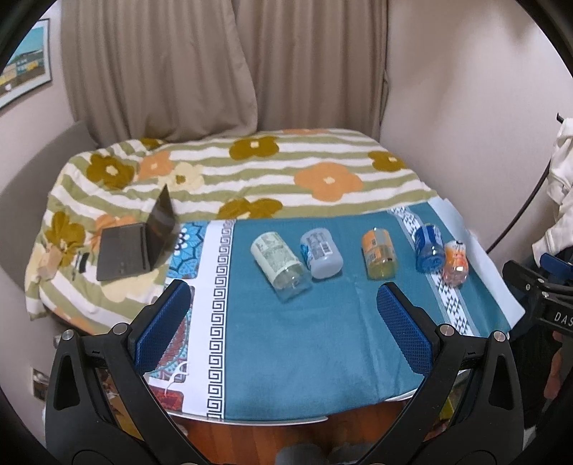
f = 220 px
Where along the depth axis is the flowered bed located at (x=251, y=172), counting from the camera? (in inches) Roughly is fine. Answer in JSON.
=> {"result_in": 38}
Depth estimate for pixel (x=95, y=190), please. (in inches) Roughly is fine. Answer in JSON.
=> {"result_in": 31}
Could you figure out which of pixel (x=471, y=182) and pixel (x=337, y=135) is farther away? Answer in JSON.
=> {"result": "pixel (x=337, y=135)"}
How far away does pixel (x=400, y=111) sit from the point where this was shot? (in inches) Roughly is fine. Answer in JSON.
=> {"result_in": 45}
